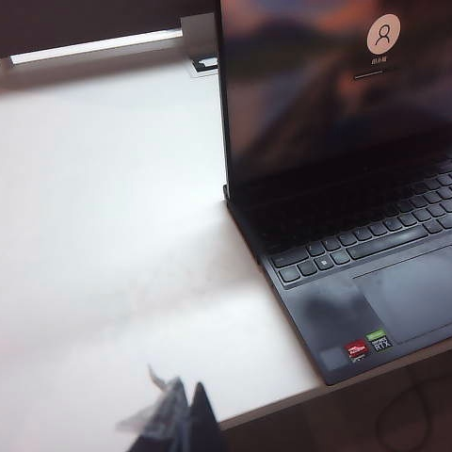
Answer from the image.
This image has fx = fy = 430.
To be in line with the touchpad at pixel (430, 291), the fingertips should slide 20.3 centimetres right.
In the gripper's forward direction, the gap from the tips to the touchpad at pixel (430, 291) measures 27.2 centimetres.
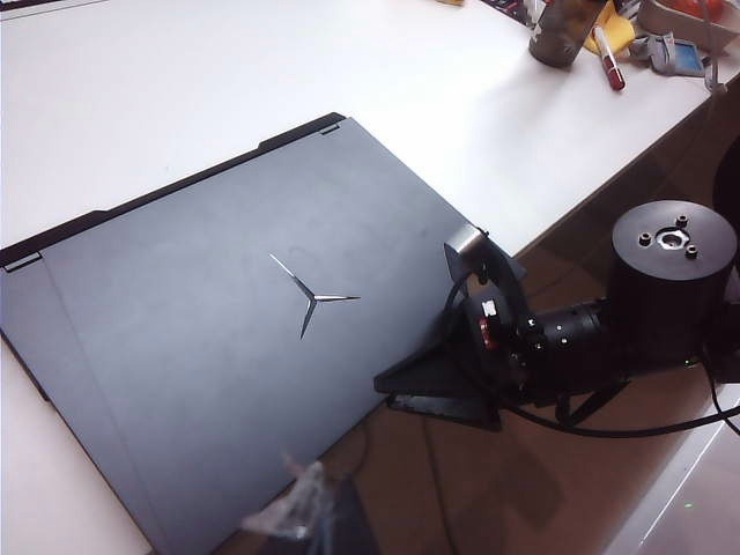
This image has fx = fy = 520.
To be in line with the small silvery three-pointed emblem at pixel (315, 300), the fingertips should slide 4.5 centimetres left.
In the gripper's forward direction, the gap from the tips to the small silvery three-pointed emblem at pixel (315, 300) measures 29.0 centimetres.
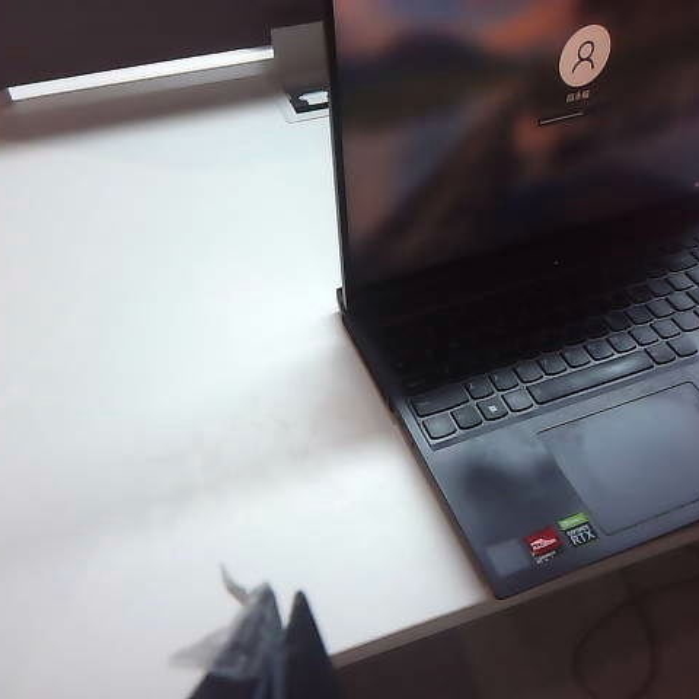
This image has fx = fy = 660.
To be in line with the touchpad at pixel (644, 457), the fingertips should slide 19.4 centimetres right.
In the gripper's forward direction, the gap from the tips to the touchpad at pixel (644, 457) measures 26.8 centimetres.
